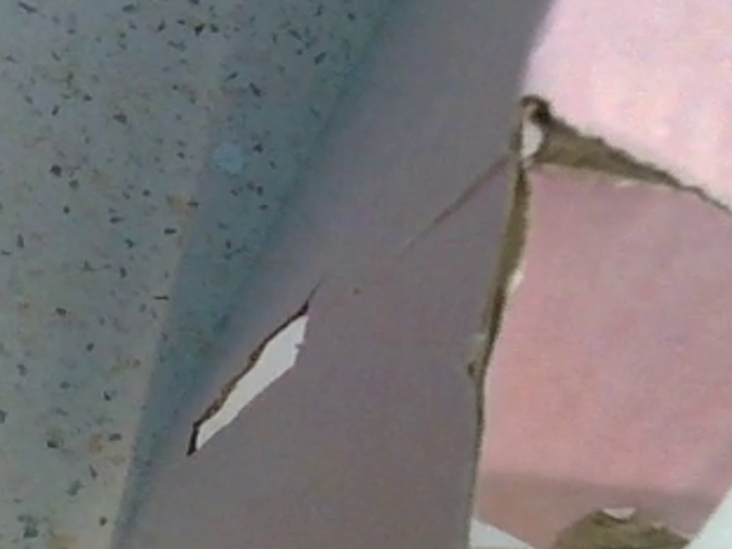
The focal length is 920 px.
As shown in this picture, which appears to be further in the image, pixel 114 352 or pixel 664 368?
pixel 114 352

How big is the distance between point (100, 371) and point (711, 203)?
13.2cm

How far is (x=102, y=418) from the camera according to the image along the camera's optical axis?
169 millimetres

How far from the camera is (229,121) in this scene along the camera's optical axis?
20.7 centimetres

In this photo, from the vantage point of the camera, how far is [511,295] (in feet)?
0.219

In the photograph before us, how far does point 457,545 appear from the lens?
2.16 inches

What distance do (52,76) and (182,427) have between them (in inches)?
3.12

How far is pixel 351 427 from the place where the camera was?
0.077 metres

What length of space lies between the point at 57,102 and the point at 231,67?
44 millimetres

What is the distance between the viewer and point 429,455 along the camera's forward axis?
0.062 metres

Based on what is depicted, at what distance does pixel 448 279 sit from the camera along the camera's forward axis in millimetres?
72

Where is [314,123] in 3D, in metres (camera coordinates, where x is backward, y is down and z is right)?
(-0.220, -0.035, -0.013)

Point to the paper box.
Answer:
(335,432)

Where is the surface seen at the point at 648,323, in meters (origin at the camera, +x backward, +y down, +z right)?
(-0.069, 0.004, 0.020)

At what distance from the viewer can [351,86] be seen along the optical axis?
0.701 feet

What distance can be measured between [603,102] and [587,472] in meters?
0.029

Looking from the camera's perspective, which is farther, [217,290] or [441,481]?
[217,290]

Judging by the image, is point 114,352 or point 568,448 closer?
point 568,448
